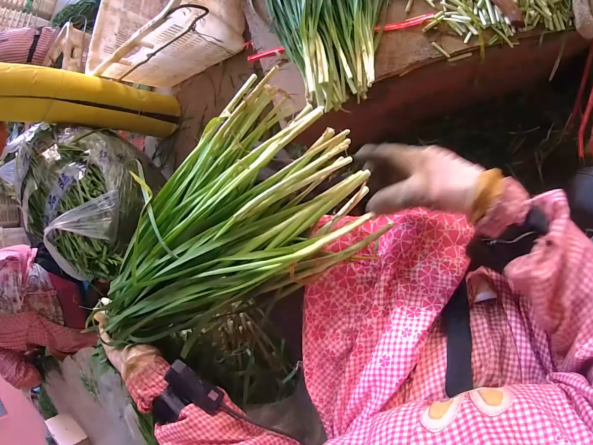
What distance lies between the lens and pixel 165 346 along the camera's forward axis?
377 mm

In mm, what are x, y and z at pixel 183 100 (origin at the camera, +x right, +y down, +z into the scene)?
(-419, -436, 990)

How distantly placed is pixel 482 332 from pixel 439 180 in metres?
0.171

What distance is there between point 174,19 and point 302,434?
35.60 inches

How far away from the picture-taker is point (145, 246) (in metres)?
0.330

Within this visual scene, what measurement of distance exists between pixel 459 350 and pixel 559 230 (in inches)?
6.24

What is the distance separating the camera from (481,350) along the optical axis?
0.252 meters

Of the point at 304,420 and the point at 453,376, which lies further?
the point at 304,420

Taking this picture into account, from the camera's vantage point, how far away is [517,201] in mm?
212

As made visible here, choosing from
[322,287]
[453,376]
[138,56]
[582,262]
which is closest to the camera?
[582,262]

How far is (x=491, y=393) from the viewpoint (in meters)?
0.177

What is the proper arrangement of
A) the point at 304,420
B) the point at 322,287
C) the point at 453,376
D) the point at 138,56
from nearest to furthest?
the point at 453,376 → the point at 322,287 → the point at 304,420 → the point at 138,56

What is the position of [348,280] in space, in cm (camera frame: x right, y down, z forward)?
(6.0, 6.7, 34.4)

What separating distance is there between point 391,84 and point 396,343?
370mm

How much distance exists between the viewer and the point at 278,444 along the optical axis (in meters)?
0.298

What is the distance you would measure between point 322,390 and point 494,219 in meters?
0.278

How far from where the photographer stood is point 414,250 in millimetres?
341

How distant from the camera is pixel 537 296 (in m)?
0.193

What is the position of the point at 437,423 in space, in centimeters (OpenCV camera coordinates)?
(10.1, 15.1, 17.2)

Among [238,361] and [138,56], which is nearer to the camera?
[238,361]

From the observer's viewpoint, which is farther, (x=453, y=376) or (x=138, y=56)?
(x=138, y=56)

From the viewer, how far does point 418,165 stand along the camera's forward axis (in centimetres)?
26.7

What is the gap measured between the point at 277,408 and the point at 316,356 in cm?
14.2
